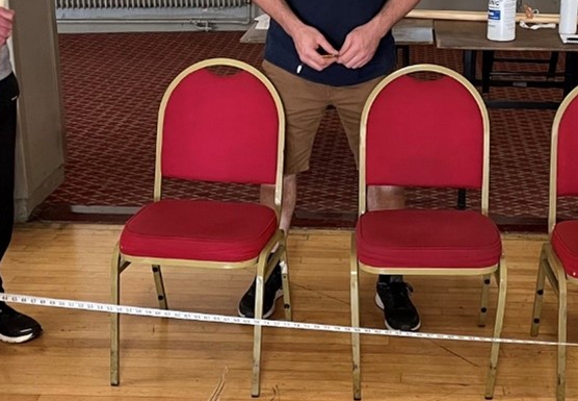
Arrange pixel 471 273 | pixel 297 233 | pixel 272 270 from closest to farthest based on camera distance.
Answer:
1. pixel 471 273
2. pixel 272 270
3. pixel 297 233

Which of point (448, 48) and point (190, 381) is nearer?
point (190, 381)

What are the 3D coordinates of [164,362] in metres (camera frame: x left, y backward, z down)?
(0.38, -3.27, 0.50)

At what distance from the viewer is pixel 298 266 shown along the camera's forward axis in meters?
3.93

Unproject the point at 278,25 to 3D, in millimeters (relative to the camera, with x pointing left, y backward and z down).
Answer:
(32, -3477, -572)

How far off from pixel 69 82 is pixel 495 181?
3.12 m

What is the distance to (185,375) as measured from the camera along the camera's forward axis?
319cm

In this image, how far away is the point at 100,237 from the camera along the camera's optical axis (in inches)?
167

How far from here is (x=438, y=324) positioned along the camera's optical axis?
3.47 meters

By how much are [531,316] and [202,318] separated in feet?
4.14

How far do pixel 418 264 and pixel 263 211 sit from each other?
20.9 inches

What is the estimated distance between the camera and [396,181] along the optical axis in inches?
129

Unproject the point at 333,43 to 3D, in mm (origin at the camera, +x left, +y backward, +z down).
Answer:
(-143, -3355, -499)

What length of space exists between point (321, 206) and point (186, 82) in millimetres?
1375

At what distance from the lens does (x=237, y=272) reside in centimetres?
378

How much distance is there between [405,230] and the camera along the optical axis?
3.02m

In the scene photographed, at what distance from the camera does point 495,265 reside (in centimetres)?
293

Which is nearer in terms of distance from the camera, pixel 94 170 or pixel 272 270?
pixel 272 270

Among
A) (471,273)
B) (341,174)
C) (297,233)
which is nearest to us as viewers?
(471,273)

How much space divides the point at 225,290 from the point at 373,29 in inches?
43.2

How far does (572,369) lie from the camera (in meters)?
3.17

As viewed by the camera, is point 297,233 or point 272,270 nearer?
point 272,270

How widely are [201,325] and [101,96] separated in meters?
3.30
